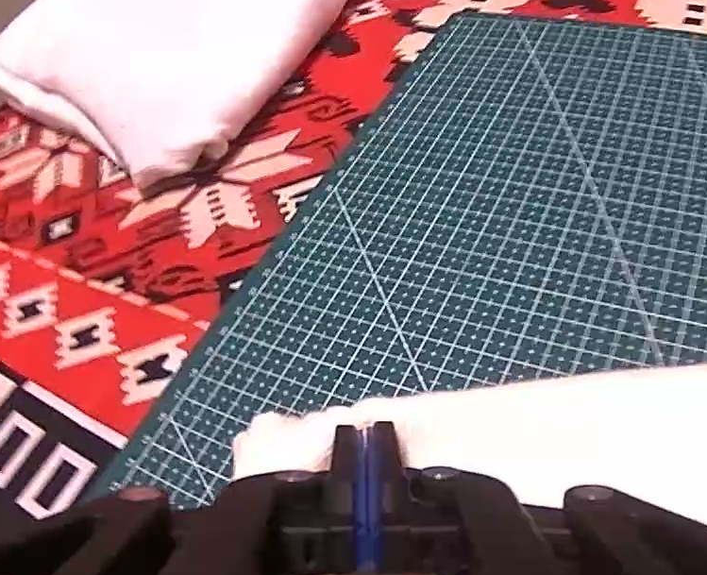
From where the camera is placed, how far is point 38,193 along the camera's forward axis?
382mm

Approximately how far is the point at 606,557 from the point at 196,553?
4.6 cm

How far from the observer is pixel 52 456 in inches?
9.72

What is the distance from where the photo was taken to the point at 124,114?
351mm

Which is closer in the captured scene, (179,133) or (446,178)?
(446,178)

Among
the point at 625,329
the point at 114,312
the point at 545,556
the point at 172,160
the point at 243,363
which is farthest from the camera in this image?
the point at 172,160

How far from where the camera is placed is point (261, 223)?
1.012ft

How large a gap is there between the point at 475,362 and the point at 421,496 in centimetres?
13.1

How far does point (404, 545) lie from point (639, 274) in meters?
0.174

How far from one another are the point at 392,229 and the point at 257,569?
21.3cm

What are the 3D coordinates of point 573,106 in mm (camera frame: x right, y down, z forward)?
(102, -84, 307)

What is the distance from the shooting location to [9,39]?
0.459m

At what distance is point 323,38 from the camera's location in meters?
0.417

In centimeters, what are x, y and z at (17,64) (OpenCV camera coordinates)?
(-23.9, -15.7, 43.9)

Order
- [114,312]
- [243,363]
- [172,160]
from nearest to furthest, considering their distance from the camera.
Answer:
[243,363] → [114,312] → [172,160]

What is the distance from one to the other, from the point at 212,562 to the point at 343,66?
349 millimetres

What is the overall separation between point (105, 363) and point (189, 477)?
0.076 metres

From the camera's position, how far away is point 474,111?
32.2cm

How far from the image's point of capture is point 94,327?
0.952ft

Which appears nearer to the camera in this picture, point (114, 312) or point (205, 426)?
point (205, 426)

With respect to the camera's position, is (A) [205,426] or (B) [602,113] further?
(B) [602,113]

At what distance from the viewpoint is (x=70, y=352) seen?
28.4 cm

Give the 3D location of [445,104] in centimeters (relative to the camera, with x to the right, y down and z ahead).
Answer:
(4.4, -8.9, 33.1)
